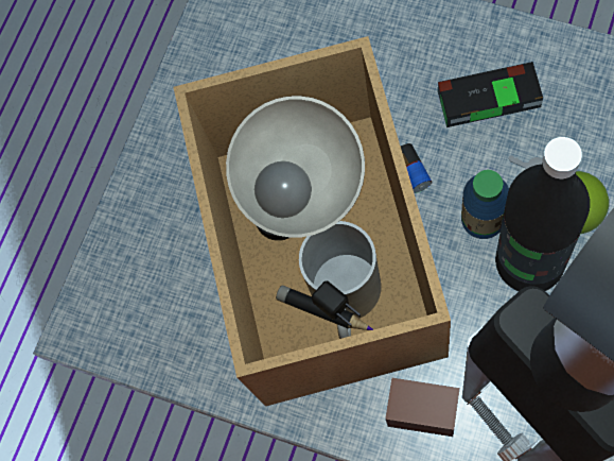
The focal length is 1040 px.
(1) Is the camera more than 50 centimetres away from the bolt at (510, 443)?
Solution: yes
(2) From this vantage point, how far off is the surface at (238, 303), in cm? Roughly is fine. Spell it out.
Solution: one hundred two centimetres
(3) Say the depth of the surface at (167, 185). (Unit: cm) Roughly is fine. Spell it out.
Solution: one hundred twenty centimetres
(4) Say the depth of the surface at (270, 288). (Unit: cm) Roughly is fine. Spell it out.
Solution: one hundred fourteen centimetres
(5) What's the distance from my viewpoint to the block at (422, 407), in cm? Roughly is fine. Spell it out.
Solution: one hundred three centimetres
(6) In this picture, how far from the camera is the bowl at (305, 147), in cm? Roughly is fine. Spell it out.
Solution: one hundred seven centimetres
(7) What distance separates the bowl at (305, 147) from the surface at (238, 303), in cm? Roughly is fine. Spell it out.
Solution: eighteen centimetres
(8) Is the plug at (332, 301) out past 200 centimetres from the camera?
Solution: no
